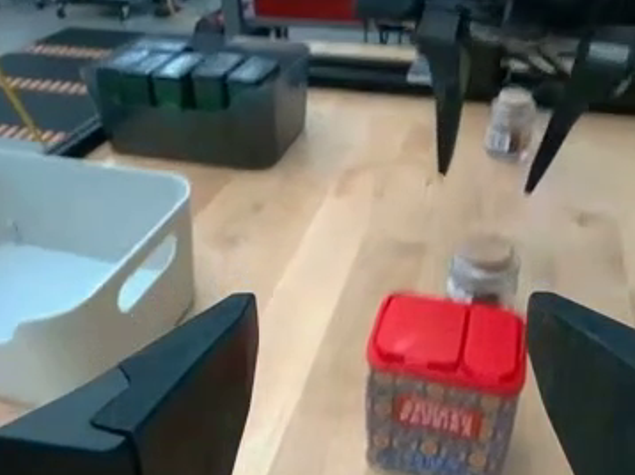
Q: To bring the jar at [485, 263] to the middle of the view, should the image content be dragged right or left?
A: Left
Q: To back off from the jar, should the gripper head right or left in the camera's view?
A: Left
